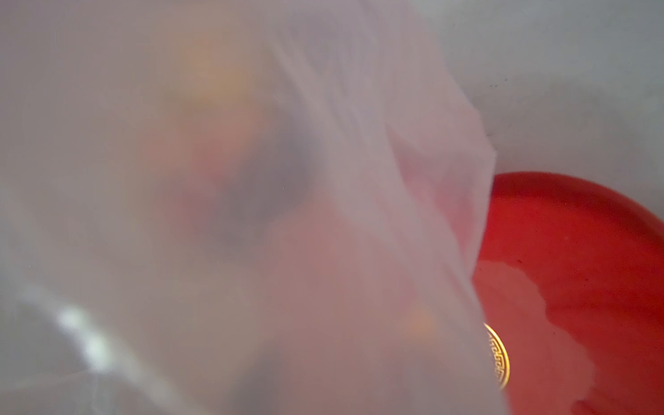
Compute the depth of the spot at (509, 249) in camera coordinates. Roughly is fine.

About 15 centimetres.

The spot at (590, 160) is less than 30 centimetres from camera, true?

Yep.

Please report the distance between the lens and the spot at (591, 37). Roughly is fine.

About 12 centimetres.

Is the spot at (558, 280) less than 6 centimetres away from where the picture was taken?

Nope.

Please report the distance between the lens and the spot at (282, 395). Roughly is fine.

About 16 centimetres.

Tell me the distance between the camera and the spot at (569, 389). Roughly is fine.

About 16 centimetres.

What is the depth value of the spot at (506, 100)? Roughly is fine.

About 15 centimetres.

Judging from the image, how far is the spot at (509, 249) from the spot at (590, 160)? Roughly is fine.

About 5 centimetres.

